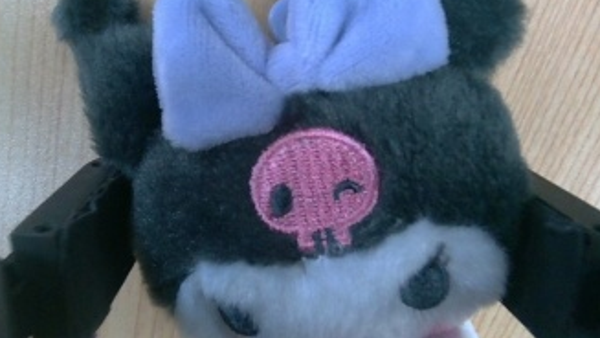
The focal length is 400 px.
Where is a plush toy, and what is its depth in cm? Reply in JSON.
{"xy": [312, 147], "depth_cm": 6.2}
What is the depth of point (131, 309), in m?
0.12
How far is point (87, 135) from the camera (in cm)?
10.3
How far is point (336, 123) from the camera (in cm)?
6.2
